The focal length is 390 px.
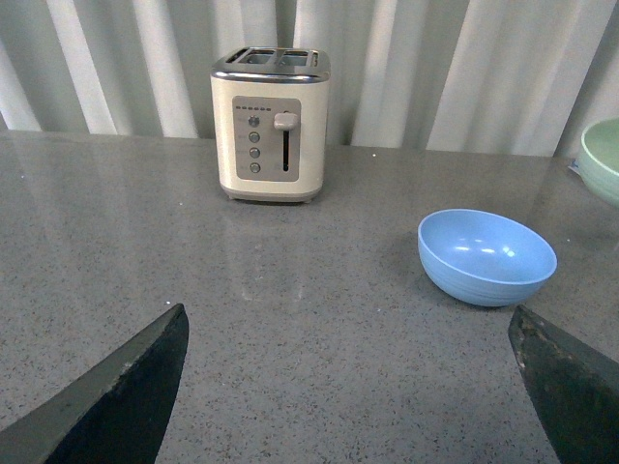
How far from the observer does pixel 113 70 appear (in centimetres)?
72.7

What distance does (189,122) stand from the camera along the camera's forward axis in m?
0.770

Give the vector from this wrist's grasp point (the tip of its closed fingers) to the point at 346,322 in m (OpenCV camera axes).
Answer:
(0.026, 0.058, 0.258)

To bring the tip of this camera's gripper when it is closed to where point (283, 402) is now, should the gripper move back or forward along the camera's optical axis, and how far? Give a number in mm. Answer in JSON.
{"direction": "forward", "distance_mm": 184}

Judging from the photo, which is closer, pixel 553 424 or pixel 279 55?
pixel 553 424

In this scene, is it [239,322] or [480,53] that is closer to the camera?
[239,322]

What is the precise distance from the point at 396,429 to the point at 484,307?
0.563 feet

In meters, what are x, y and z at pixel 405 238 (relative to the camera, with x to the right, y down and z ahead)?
(0.122, 0.001, 0.490)

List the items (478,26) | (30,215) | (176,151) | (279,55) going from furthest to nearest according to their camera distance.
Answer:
(176,151) → (478,26) → (279,55) → (30,215)

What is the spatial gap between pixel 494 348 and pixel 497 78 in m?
0.567

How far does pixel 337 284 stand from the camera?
0.406 meters

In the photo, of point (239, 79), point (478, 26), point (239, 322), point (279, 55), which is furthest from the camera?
point (478, 26)

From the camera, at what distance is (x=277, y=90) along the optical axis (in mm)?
454

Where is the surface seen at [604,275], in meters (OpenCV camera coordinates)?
(0.336, 0.044, 0.435)

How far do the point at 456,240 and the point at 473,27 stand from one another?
0.425 m

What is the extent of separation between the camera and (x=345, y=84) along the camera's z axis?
2.408 feet

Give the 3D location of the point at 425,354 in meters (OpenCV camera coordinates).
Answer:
(0.099, 0.100, 0.330)

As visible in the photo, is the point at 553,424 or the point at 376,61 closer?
the point at 553,424

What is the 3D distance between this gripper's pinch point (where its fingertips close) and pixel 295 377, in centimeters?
22.3

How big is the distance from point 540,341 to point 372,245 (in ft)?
1.271

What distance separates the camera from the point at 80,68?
71.0cm

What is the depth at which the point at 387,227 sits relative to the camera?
1.676ft

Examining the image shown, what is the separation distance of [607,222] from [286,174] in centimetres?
46.3

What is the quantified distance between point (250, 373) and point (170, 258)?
0.628 ft

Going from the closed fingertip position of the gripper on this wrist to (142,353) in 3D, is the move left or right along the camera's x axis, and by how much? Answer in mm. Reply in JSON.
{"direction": "left", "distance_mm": 43}

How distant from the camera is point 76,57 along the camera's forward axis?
27.51 inches

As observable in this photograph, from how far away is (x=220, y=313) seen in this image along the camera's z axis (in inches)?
14.34
